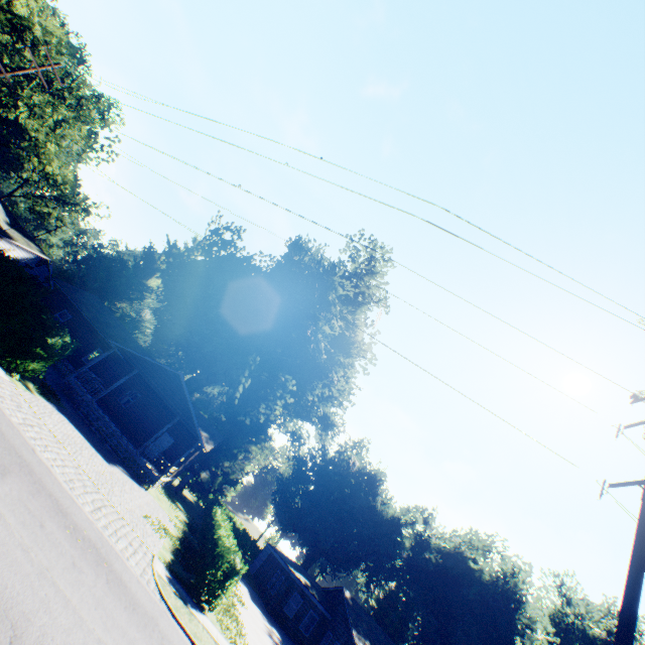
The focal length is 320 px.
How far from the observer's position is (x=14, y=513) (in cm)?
762

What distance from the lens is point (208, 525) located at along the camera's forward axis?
90.5 ft

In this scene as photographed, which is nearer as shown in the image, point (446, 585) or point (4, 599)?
point (4, 599)

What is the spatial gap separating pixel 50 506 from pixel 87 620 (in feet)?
12.4

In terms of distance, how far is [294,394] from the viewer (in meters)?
41.4

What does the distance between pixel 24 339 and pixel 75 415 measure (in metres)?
7.68

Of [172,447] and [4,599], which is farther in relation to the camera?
[172,447]

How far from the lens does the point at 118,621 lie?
312 inches

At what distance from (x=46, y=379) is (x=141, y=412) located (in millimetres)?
8291

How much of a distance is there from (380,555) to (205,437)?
1336 inches

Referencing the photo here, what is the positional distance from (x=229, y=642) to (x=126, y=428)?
19.8 meters

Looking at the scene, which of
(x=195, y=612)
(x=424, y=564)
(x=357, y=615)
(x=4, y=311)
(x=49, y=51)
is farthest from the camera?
(x=49, y=51)

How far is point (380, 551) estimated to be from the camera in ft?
151

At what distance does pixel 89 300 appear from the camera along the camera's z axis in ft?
108

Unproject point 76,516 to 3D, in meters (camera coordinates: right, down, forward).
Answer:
(-7.78, 6.13, 10.19)

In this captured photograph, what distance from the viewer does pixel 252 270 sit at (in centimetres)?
3169

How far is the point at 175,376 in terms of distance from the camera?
26.0 meters

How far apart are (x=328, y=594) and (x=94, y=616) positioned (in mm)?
32900

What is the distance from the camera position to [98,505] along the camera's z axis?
40.6ft

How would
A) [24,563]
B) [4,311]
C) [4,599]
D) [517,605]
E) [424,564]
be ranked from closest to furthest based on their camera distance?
1. [4,599]
2. [24,563]
3. [4,311]
4. [517,605]
5. [424,564]

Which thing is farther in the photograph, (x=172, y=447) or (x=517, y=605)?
(x=517, y=605)

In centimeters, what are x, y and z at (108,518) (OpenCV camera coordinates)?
(-815, 746, 1227)

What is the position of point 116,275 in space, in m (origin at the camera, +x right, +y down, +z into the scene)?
(-28.80, -6.55, 45.06)
